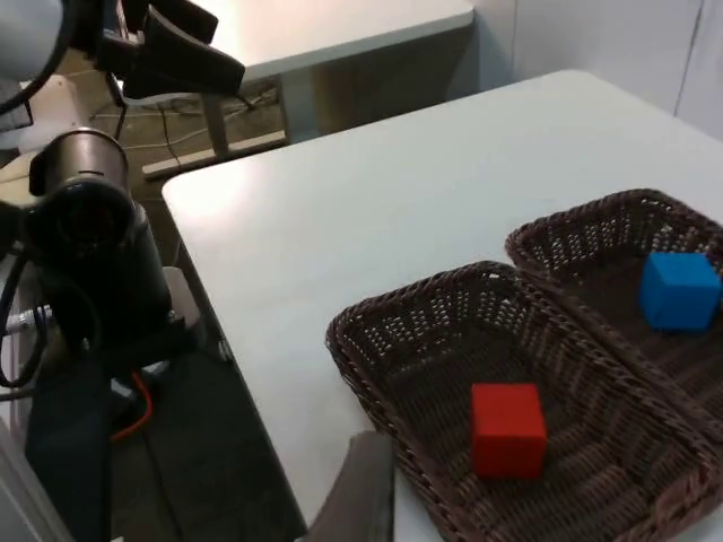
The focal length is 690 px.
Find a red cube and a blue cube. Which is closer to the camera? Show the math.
Red cube: at (508, 420), depth ≈ 50.0 cm
Blue cube: at (681, 285), depth ≈ 59.3 cm
Compare the depths: 50.0 < 59.3
Answer: red cube
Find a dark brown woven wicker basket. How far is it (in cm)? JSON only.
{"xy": [630, 474], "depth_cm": 51.7}
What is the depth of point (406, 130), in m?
1.00
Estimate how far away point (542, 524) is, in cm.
49.2
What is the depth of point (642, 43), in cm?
98.2
